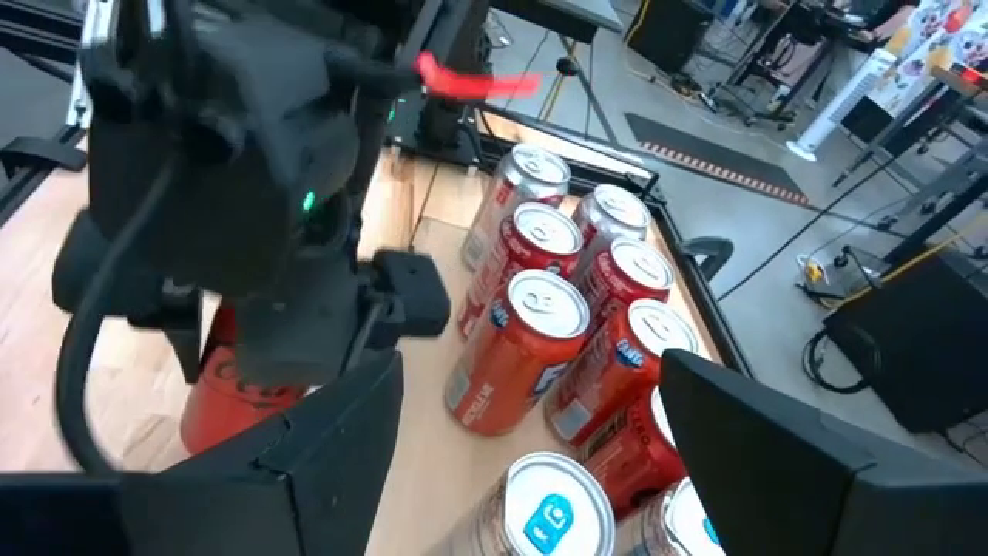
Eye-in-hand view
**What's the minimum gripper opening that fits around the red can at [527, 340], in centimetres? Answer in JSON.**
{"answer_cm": 5.8}

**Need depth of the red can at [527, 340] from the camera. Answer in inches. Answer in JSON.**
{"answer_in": 11.6}

